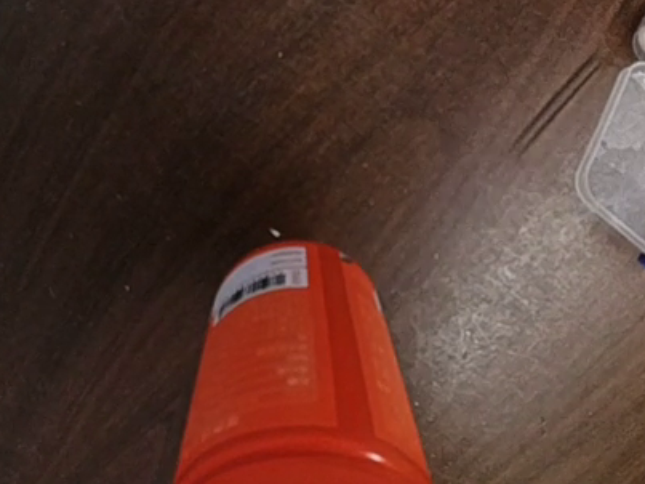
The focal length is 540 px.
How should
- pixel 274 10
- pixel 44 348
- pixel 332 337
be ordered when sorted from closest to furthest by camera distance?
pixel 332 337
pixel 274 10
pixel 44 348

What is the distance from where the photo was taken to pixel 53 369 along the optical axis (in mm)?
240

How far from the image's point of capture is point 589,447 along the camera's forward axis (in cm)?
24.4

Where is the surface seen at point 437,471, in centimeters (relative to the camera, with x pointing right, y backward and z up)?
(5.8, -24.9, -11.4)

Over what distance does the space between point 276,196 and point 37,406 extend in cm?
17.0

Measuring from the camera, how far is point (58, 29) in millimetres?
198

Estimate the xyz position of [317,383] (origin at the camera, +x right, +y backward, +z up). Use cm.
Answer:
(-0.1, -10.1, -2.7)

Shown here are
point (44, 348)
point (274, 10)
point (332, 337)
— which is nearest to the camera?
point (332, 337)

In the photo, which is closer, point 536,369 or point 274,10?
point 274,10

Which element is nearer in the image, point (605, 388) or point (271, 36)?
point (271, 36)

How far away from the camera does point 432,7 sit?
19.3 centimetres

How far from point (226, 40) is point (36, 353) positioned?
0.175 metres

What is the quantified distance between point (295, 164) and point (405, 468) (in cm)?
14.3

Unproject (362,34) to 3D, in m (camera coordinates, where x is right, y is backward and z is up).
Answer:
(0.016, -0.197, 0.079)

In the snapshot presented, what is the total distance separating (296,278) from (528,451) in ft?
0.588

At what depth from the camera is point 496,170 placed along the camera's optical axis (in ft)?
0.687

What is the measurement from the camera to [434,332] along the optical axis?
9.00 inches

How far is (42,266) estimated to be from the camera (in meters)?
0.226

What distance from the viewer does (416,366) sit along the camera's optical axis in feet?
0.766

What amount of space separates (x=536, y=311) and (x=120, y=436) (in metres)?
0.210

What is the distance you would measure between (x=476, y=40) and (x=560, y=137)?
0.052 m

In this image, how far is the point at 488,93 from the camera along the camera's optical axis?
0.201m
